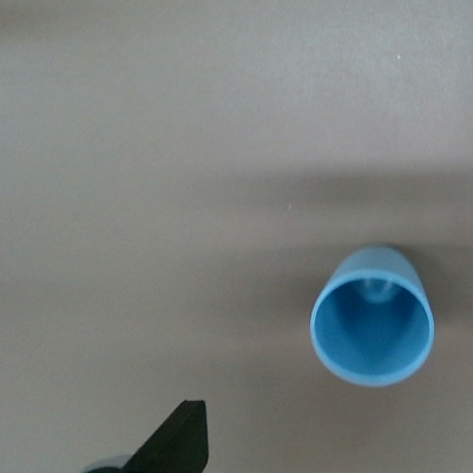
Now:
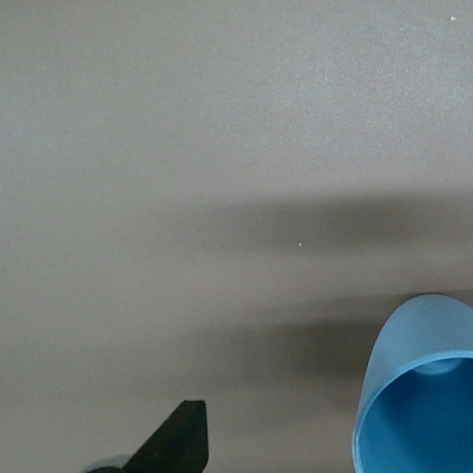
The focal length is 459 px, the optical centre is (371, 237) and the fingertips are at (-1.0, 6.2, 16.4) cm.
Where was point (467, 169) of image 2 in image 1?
[407, 156]
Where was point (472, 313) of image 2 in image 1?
[397, 256]
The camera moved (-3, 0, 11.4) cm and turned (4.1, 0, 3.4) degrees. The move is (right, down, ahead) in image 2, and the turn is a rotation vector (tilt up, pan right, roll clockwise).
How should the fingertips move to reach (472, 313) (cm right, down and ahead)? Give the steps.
In image 1: (397, 256)
Lens distortion: small
Without the rotation = (397, 256) rotated by (-4.1, 0, -3.4) degrees = (399, 287)
Parallax in x = 399 - 472 = -73 px
Pixels from centre = 399 - 371 = 28 px
Depth = (focal length * move right - pixels from centre * move ahead) / parallax = (459 * (-3) - 28 * 11.4) / (-73) = (-1377 - 319.2) / (-73) = -1696.2 / (-73) = 23.2 cm
Right of the camera = (x - centre x) * depth / focal length = (472 - 371) * 23.2 / 459 = 5.1 cm
Down from the camera = (y - centre y) * depth / focal length = (313 - 237) * 23.2 / 459 = 3.8 cm
From the fingertips = (right, down, depth) - fingertips = (5.1, 3.8, 23.2) - (-1.0, 6.2, 16.4) = (6.1, -2.4, 6.8) cm
Between the fingers? no
